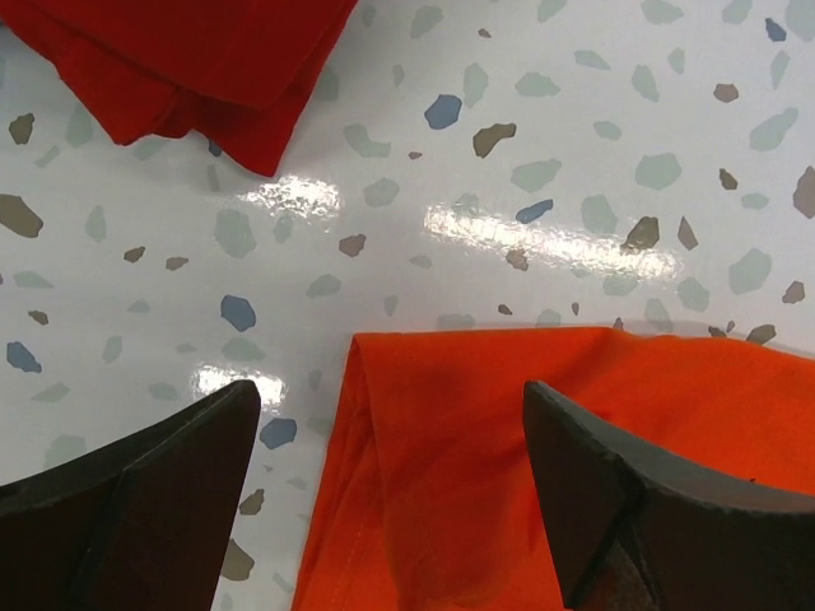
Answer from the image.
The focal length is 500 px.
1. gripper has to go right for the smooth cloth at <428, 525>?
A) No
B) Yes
B
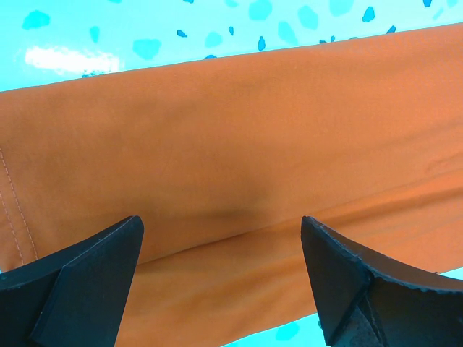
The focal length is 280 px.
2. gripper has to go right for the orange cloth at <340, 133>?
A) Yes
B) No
A
